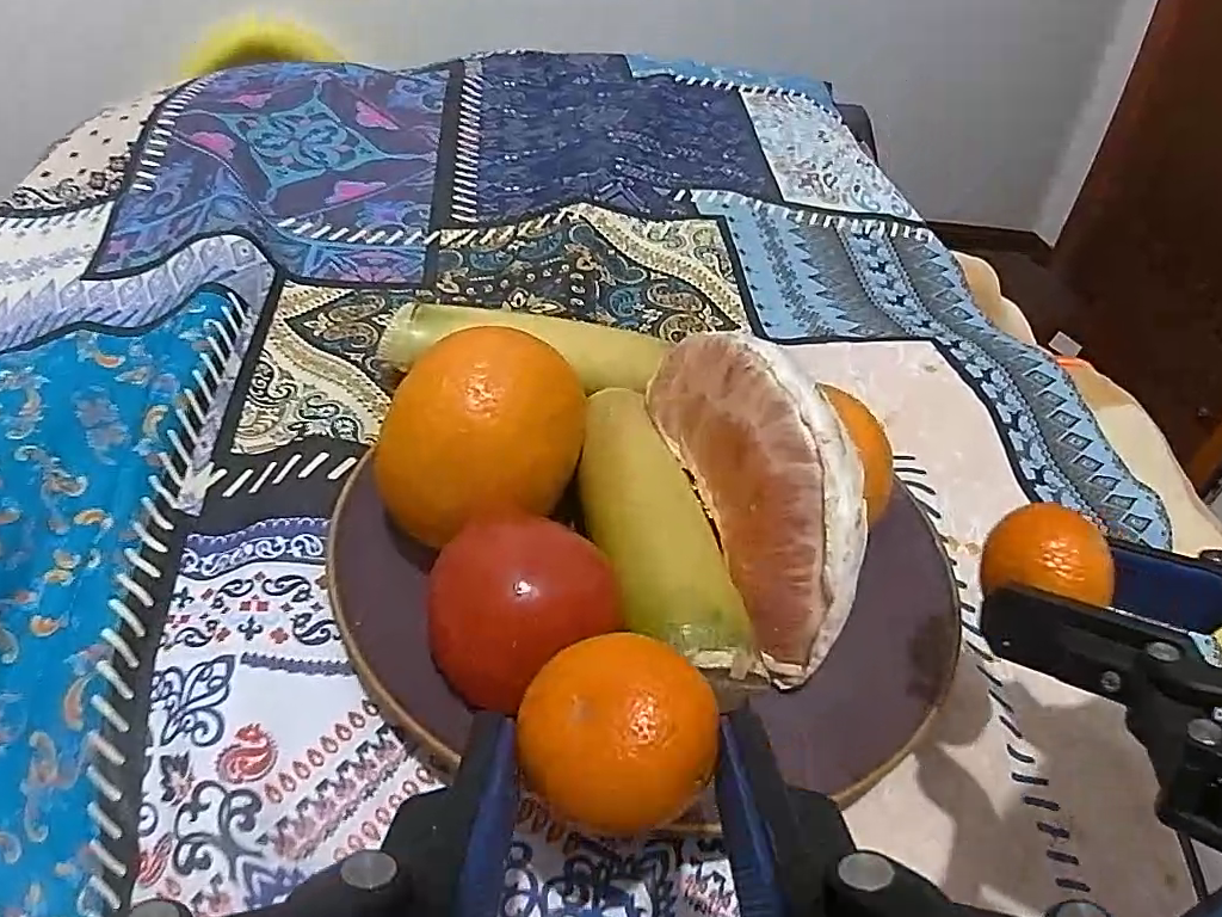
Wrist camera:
Where would the dark round plate at [871, 720] land, top or bottom, once the image is given a quarter-turn clockwise?
A: bottom B: top
Answer:
A: bottom
Splitting the picture with one vertical line so the red tomato at [522, 607] and the peeled pomelo wedge land on different sides, which side gets the peeled pomelo wedge: right or left?
A: left B: right
Answer:
B: right
Would the red tomato at [522, 607] need a longer hook than the small orange at [617, 732] to pull it in to the camera?
A: yes B: no
Answer:
A: yes
If this photo were flipped top to bottom, would the peeled pomelo wedge appear to the right or left of the red tomato at [522, 607]?
A: right B: left
Answer:
A: right
Cutting a taut straight cable from the camera to each object, which object, the small orange at [617, 732] or the peeled pomelo wedge, gets the shorter cable?
A: the small orange B: the peeled pomelo wedge
Answer:
A: the small orange
